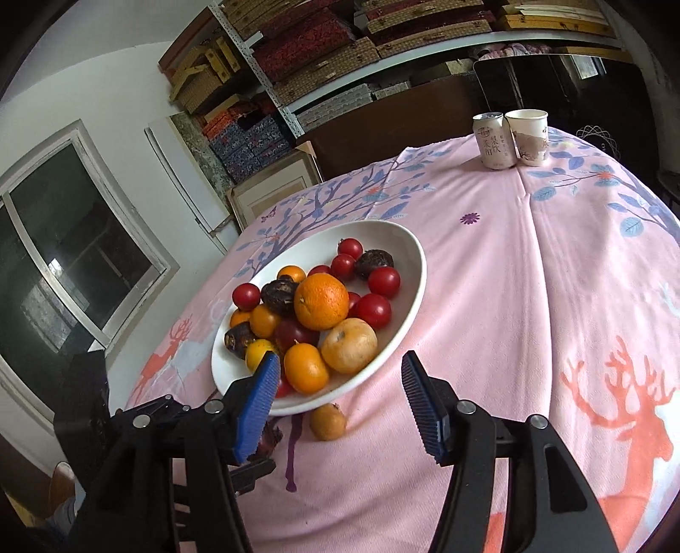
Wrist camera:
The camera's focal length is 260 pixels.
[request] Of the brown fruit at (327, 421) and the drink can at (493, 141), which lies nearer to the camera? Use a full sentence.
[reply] Of the brown fruit at (327, 421) and the drink can at (493, 141), the camera is closer to the brown fruit.
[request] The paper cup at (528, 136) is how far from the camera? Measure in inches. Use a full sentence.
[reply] The depth of the paper cup at (528, 136) is 10.4 inches.
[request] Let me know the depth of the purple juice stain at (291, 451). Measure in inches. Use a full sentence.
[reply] The purple juice stain at (291, 451) appears at a camera distance of 7.1 inches.
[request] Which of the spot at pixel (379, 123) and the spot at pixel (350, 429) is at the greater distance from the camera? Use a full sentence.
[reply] Of the spot at pixel (379, 123) and the spot at pixel (350, 429), the camera is farther from the spot at pixel (379, 123).
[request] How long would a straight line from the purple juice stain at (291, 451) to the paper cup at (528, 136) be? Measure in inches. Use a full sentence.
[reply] As the crow flies, the purple juice stain at (291, 451) to the paper cup at (528, 136) is 19.1 inches.
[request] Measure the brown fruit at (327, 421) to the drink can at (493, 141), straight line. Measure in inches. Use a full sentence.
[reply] Between the brown fruit at (327, 421) and the drink can at (493, 141), the distance is 16.8 inches.
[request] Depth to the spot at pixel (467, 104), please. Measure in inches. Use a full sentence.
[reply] The spot at pixel (467, 104) appears at a camera distance of 31.3 inches.
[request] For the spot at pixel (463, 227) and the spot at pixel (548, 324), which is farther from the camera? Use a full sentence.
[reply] Between the spot at pixel (463, 227) and the spot at pixel (548, 324), the object deeper in the scene is the spot at pixel (463, 227).
